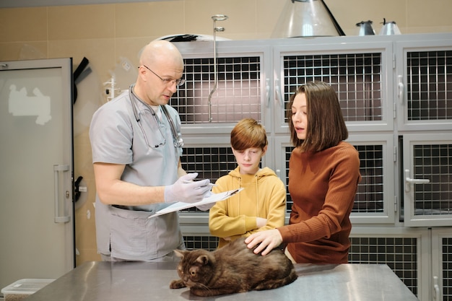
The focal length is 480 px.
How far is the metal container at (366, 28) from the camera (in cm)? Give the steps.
Opposite edges: (355, 24), (375, 34)
Physical size ≈ 13.3 cm
Apparent size = √((375 − 355)² + (34 − 24)²) = 22 px
Distance = focal length × physical size / apparent size = 480 × 13.3 / 22 = 290.2 cm
